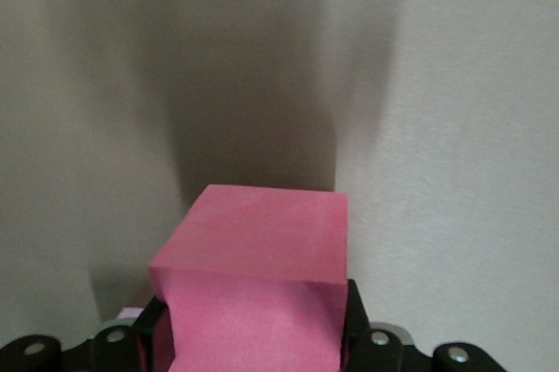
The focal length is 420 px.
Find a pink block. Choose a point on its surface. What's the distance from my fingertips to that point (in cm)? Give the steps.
Where the fingertips would meet: at (260, 312), depth ≈ 16.4 cm
Pink block: at (248, 274), depth ≈ 12.1 cm
Ahead = object depth - fingertip depth = 12.1 - 16.4 = -4.3 cm
Right of the fingertips ≈ -0.1 cm
Down from the fingertips ≈ -2.7 cm
Distance = √(ahead² + right² + down²) = √((-4.3)² + (-0.1)² + (-2.7)²) = 5.1 cm
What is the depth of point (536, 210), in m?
0.188
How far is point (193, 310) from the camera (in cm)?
12.8
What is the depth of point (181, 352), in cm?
13.4
